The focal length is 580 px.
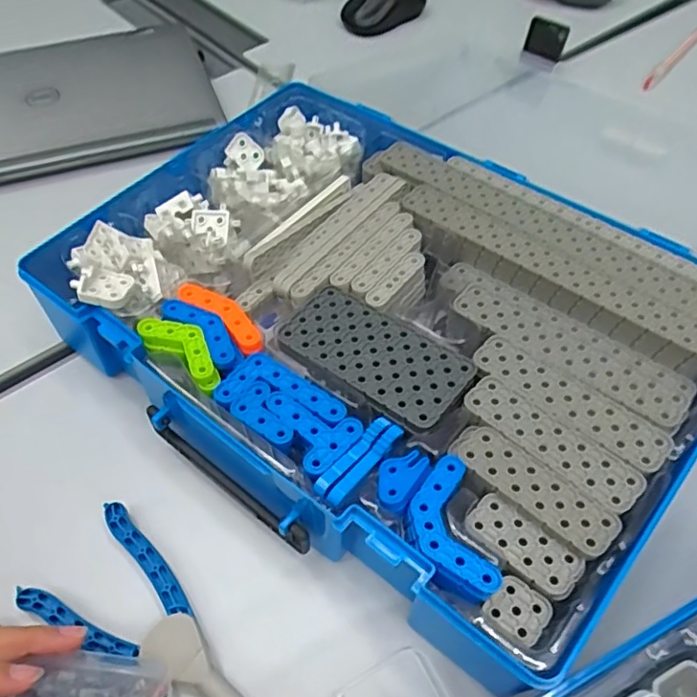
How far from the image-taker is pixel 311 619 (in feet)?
0.944

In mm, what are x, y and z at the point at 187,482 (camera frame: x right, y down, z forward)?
(-99, 82, 341)

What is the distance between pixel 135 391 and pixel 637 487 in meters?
0.292

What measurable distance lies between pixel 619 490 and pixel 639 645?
0.067m

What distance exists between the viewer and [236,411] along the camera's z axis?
0.292 meters

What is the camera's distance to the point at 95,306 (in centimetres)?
32.6

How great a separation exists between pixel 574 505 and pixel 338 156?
27.2 centimetres

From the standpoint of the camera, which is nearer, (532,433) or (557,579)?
(557,579)

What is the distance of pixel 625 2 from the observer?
66.2cm

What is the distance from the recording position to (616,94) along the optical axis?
1.888ft

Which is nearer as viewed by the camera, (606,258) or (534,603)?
(534,603)

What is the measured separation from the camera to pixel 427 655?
0.924ft

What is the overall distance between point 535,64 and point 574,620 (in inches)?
20.38

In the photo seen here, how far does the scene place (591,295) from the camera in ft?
1.124

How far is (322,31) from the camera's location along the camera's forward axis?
65.5 centimetres

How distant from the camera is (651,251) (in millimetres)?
363

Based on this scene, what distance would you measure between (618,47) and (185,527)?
1.946 ft

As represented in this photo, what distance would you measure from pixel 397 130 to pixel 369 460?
0.253m

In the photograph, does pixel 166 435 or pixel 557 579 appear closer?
pixel 557 579

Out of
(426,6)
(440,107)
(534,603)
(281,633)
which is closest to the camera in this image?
(534,603)

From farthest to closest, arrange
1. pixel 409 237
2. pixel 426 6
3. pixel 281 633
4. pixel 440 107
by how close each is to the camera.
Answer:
pixel 426 6 → pixel 440 107 → pixel 409 237 → pixel 281 633

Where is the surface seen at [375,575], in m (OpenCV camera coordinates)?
(0.015, 0.124, 0.306)

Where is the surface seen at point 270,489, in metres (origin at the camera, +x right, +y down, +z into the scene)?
(-0.043, 0.078, 0.309)
